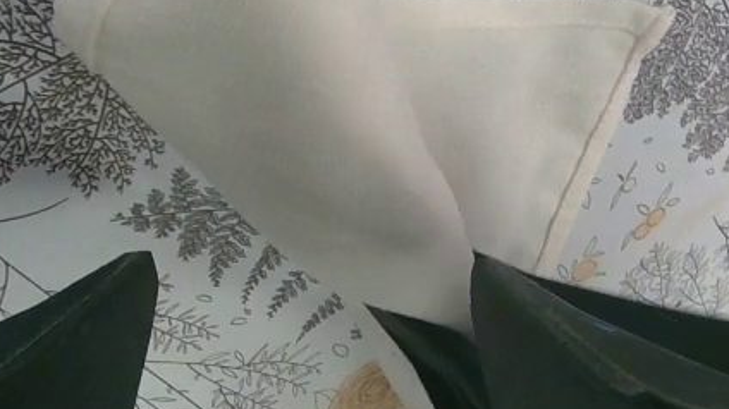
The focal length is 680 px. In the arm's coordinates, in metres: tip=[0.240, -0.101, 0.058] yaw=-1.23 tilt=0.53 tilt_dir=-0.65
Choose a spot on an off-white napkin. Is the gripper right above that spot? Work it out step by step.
Off-white napkin: pixel (392, 133)
Going straight down, the gripper lands at: (277, 226)
Offset right in the picture ≈ 0.024 m
Offset up in the picture ≈ 0.025 m
Picture right, in the arm's axes = (cos(yaw), sin(yaw)) = (cos(-1.23), sin(-1.23)) = (0.334, -0.942)
Picture up, in the arm's axes = (-sin(yaw), cos(yaw)) = (0.942, 0.334)
Move = offset right · picture right + offset up · picture up = 0.024 · (0.334, -0.942) + 0.025 · (0.942, 0.334) = (0.032, -0.014) m
Goal = tip + move = (0.240, -0.101) + (0.032, -0.014) = (0.272, -0.115) m
Length of the move = √(0.032² + (-0.014)²) = 0.035 m
Lined up (within 0.02 m)? 0.035 ≥ 0.02, so no
